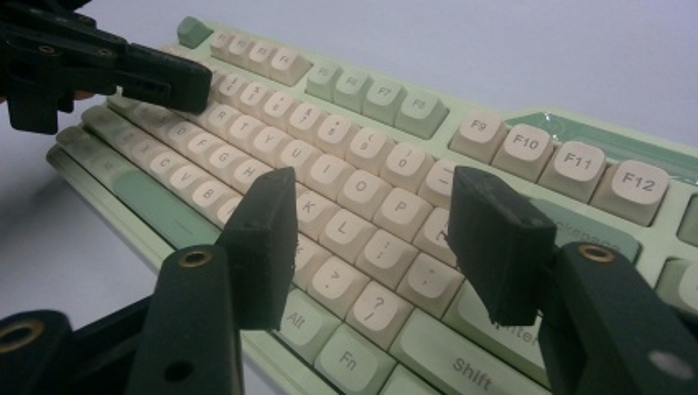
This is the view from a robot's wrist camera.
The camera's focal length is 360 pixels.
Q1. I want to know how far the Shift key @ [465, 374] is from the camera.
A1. 10.6 cm

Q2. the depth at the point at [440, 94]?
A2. 16.9 cm

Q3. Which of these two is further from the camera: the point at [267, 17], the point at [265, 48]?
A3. the point at [267, 17]

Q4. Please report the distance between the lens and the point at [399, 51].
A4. 24.5 cm

